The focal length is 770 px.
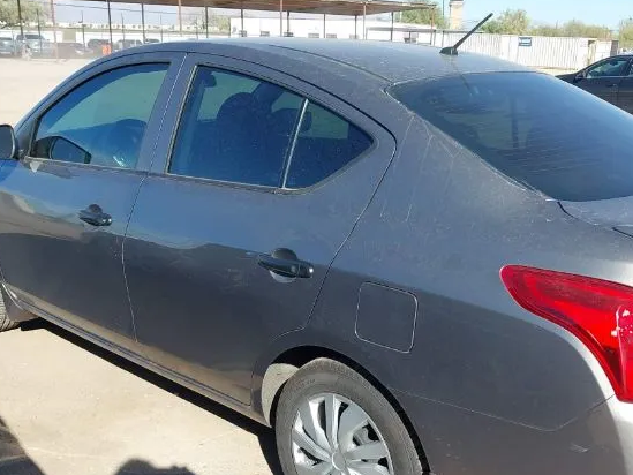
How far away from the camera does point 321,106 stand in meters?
2.81

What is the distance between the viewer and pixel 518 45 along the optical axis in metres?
49.9

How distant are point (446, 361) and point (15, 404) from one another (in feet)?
8.41

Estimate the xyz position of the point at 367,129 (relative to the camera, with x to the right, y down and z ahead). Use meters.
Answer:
(0.18, -0.37, 2.64)

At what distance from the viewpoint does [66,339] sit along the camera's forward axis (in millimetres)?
4744

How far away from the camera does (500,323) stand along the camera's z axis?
2.09 m

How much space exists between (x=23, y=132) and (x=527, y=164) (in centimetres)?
289

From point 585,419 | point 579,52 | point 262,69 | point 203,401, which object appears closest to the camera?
point 585,419

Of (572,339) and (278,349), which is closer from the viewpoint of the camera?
(572,339)

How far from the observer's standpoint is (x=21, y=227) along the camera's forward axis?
4037mm

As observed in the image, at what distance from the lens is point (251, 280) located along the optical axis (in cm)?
278

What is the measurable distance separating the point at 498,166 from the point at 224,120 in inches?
49.4

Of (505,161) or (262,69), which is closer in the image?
(505,161)

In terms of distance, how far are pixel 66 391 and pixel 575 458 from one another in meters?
2.85

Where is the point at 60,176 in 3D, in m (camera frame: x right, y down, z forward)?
(-1.24, -0.29, 3.82)

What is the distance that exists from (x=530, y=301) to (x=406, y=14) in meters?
82.5

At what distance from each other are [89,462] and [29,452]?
0.98 ft

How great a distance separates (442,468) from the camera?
2326 millimetres

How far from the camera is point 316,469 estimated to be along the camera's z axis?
2.77 metres

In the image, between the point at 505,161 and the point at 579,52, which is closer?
the point at 505,161

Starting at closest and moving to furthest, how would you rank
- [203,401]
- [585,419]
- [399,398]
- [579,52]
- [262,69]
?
[585,419] < [399,398] < [262,69] < [203,401] < [579,52]

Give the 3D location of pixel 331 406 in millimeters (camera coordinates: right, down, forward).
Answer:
(52, 588, 2633)

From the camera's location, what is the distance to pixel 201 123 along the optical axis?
10.7ft
